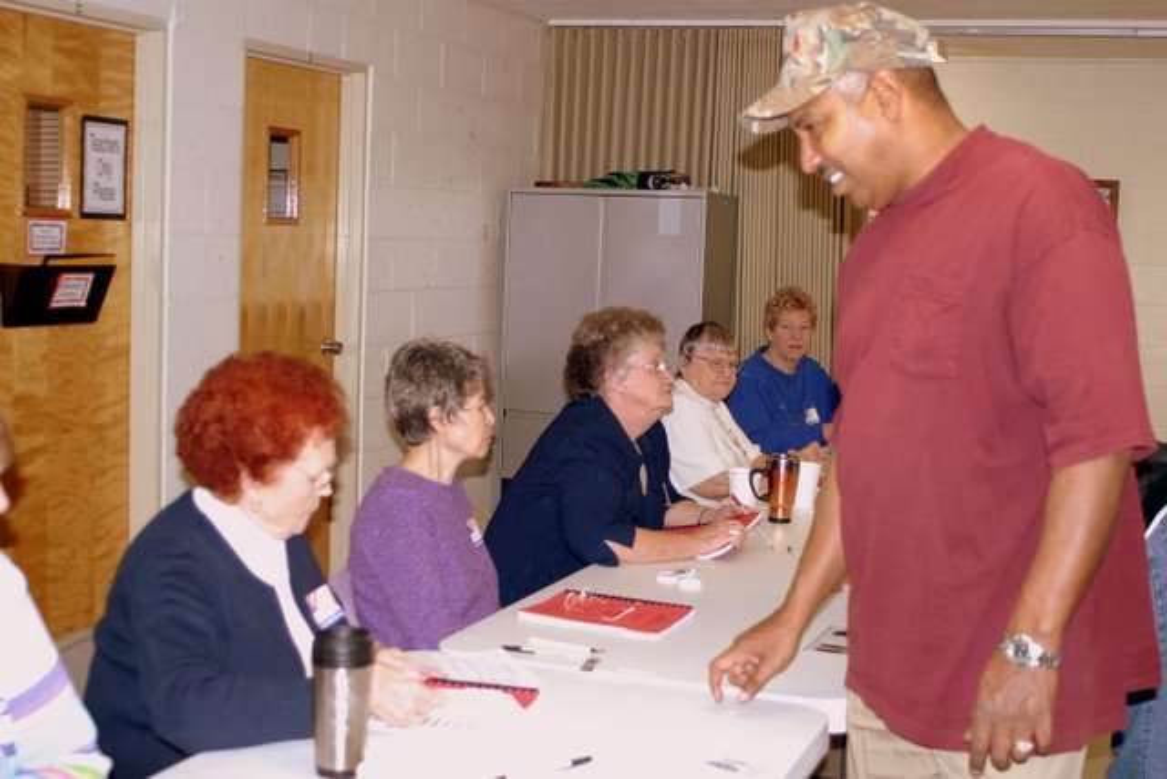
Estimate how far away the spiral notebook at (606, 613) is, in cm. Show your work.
Opposite edges: (528, 604), (679, 624)
Actual size ≈ 29.5 cm
Size in pixels = √((679 − 528)² + (624 − 604)²) = 152 px
Focal length ≈ 1450 px
Distance from the camera = focal length × actual size ÷ size in pixels = 1450 × 29.5 ÷ 152 = 281.4 cm
